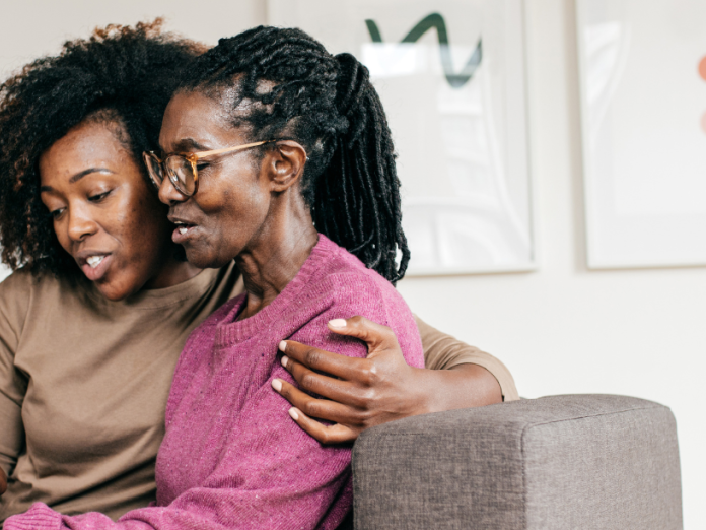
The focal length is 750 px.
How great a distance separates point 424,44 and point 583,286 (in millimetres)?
868

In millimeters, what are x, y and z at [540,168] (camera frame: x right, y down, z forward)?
(561, -291, 2306)

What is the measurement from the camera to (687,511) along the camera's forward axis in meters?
2.32

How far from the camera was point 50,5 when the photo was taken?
2.34 meters

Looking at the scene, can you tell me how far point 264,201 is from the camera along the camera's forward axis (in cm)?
106

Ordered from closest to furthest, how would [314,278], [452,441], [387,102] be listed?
1. [452,441]
2. [314,278]
3. [387,102]

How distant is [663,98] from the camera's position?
229 centimetres

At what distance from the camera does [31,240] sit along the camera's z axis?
4.93ft

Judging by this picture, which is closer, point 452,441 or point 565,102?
point 452,441

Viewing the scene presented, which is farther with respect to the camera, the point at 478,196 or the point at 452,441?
the point at 478,196

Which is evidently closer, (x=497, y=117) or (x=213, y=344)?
(x=213, y=344)

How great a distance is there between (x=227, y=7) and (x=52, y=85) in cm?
105

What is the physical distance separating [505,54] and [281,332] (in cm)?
156

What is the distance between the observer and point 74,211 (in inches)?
51.4

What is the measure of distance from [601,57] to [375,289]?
5.20ft

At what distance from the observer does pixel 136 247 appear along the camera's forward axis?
1.34m

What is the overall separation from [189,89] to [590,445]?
717 mm

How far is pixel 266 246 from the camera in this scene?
1098mm

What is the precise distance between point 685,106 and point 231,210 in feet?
5.68

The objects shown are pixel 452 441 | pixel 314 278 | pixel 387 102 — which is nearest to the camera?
pixel 452 441

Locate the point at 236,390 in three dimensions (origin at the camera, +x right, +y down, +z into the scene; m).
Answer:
(-0.16, 0.17, 1.01)

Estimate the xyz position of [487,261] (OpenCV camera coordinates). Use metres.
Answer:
(0.40, -0.01, 2.28)

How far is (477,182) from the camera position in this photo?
2277 mm
